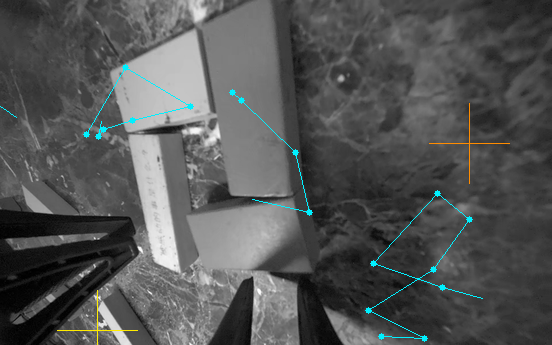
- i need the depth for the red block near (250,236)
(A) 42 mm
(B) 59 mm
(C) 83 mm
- (C) 83 mm
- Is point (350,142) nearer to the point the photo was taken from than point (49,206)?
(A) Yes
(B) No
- (A) Yes
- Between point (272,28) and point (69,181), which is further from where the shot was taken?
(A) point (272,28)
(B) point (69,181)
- (B) point (69,181)
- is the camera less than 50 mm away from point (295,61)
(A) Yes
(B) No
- (B) No
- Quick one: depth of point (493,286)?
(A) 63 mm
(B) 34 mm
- (A) 63 mm
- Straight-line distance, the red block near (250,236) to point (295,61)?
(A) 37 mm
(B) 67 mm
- (B) 67 mm
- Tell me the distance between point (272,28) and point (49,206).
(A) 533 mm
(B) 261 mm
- (B) 261 mm
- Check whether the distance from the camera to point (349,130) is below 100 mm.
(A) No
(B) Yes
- (B) Yes
